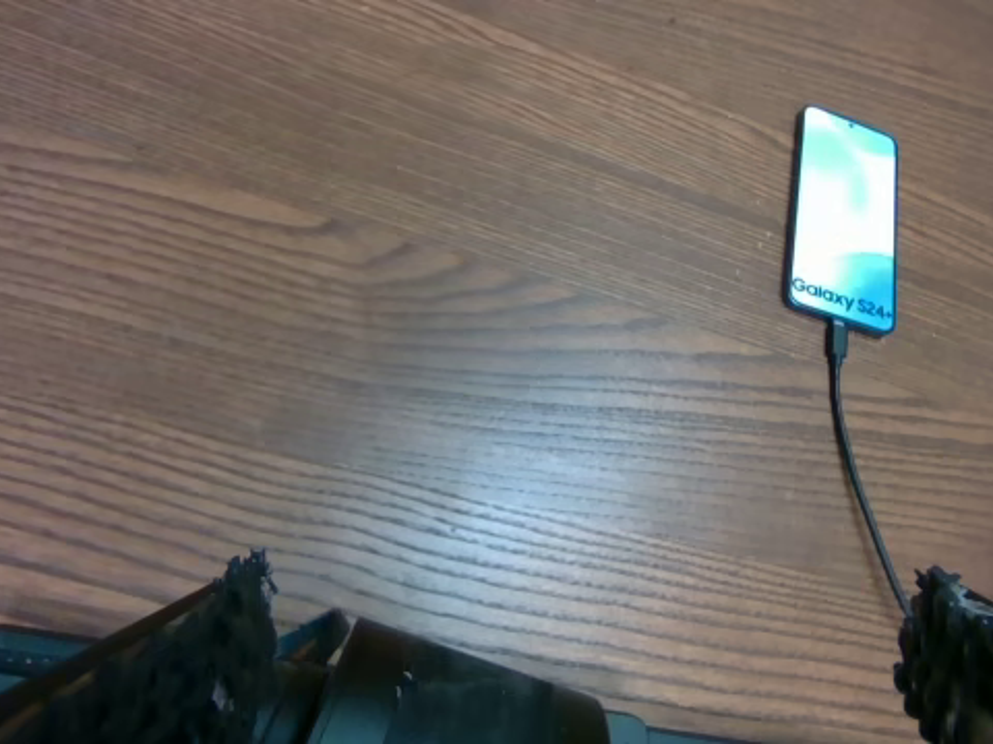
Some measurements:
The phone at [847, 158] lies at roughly 45 centimetres from the camera.
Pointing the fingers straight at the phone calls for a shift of 17 centimetres to the right and 0 centimetres up.
